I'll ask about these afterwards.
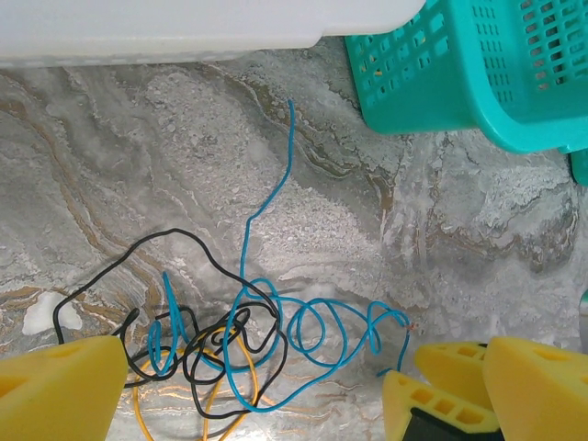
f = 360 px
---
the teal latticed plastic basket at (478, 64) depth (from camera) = 137 mm
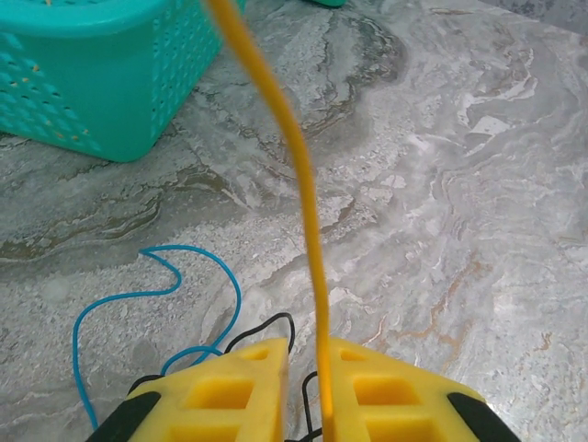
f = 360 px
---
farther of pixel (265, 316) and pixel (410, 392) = Pixel (265, 316)
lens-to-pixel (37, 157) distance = 211 mm
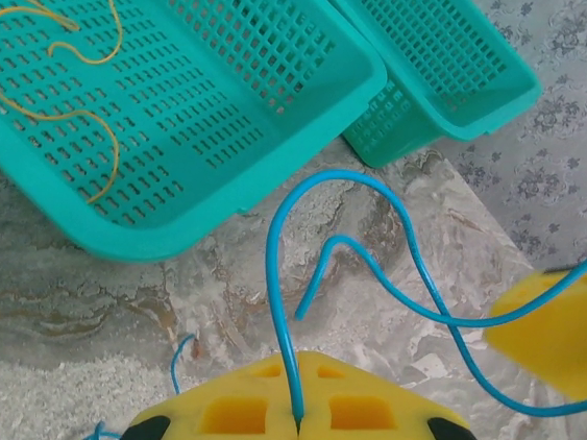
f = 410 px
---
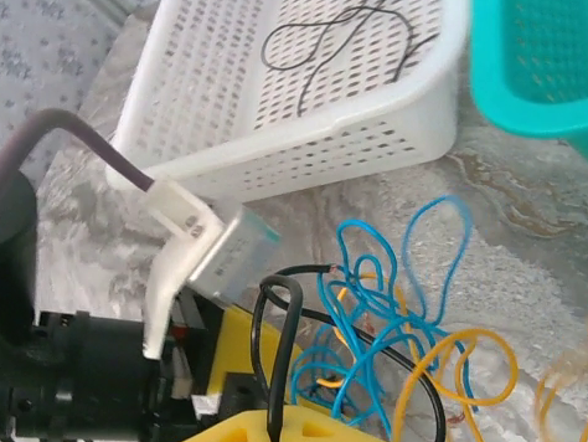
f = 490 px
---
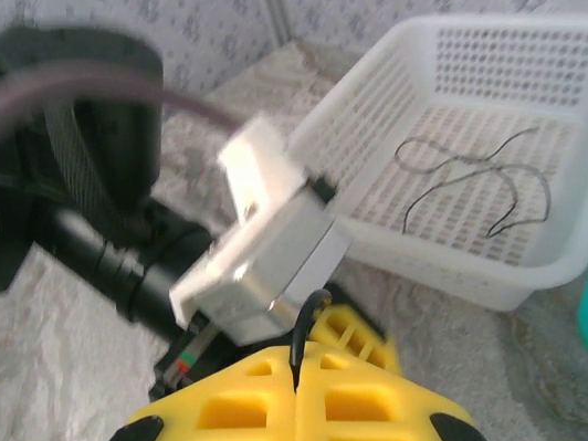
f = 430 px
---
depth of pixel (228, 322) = 155 mm
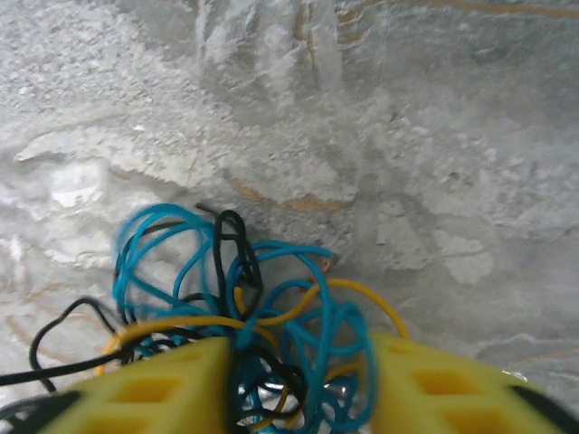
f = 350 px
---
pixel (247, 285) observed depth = 106 mm
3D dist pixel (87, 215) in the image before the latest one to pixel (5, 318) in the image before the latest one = 438 mm
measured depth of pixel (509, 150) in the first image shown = 149 mm
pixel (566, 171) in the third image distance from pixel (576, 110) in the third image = 72 mm
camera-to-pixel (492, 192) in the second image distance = 239 mm
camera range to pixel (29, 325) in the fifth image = 491 mm
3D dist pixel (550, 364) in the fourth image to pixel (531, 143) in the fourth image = 129 mm
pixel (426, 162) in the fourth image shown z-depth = 328 mm
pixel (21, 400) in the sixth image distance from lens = 134 mm
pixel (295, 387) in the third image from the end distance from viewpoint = 290 mm
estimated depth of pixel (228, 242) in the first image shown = 194 mm
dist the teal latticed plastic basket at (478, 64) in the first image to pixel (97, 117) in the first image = 168 mm
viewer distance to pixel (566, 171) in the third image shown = 489 mm
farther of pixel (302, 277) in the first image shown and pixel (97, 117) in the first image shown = Pixel (302, 277) in the first image shown
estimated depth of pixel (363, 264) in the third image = 349 mm
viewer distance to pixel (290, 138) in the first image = 217 mm
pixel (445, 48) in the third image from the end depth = 217 mm
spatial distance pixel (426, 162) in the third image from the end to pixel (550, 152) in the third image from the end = 73 mm
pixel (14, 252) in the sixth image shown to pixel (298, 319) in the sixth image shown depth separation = 25 mm
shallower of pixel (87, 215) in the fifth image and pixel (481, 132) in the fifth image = Pixel (87, 215) in the fifth image
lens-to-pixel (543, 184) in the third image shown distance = 510 mm
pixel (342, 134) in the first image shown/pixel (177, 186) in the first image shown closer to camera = Pixel (177, 186) in the first image shown
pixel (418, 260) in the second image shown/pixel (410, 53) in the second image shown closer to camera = Pixel (418, 260) in the second image shown
